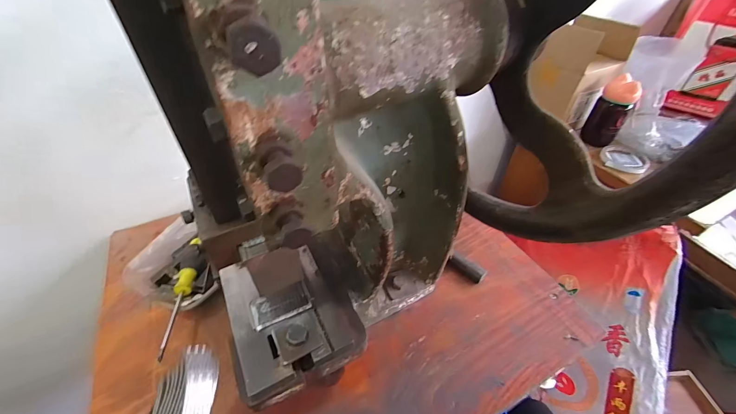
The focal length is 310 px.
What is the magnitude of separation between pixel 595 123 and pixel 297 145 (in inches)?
31.20

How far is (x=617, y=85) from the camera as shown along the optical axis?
2.189ft

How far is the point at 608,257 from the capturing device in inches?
25.02

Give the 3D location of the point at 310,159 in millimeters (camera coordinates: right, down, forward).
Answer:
(-33, -27, 176)

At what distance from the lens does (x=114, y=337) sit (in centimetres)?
40.1

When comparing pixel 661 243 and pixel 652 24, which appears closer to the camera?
pixel 661 243

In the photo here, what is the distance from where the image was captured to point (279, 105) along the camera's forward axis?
148 millimetres

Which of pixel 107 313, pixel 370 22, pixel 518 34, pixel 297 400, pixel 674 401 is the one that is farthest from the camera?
pixel 674 401

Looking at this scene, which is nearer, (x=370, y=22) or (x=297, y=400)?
(x=370, y=22)

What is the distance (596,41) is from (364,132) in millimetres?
585

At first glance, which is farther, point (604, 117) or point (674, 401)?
point (674, 401)

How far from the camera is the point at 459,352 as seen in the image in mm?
396

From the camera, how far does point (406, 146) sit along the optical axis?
12.68 inches

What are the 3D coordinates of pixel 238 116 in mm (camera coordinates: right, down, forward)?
(-59, -41, 143)

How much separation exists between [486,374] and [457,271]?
14.4 centimetres

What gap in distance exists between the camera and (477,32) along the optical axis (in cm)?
23.9

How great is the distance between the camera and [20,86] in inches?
16.69

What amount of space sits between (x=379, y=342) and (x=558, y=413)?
61.7 centimetres

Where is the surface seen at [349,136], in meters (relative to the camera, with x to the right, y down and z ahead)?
(-0.016, -0.062, 0.274)

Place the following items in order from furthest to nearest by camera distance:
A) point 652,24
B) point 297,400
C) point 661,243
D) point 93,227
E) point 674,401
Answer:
point 652,24
point 674,401
point 93,227
point 661,243
point 297,400

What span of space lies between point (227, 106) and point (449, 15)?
0.591 ft

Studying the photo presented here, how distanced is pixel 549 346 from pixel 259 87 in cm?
44.9

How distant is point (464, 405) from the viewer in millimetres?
351
